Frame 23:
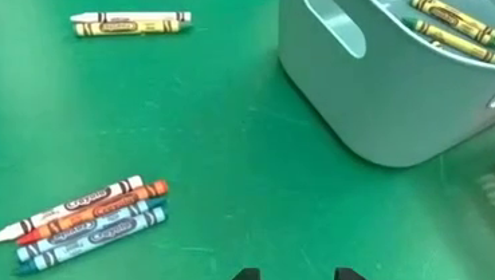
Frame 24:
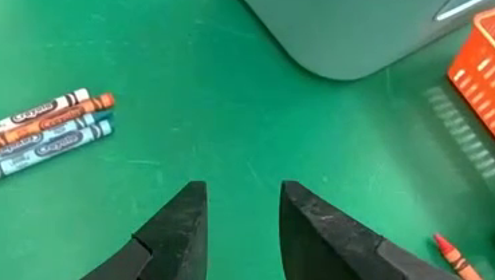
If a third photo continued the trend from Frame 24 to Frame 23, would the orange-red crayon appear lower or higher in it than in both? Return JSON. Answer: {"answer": "lower"}
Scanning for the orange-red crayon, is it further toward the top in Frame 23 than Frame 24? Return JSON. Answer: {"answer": "no"}
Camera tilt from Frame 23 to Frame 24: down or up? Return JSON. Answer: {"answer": "down"}
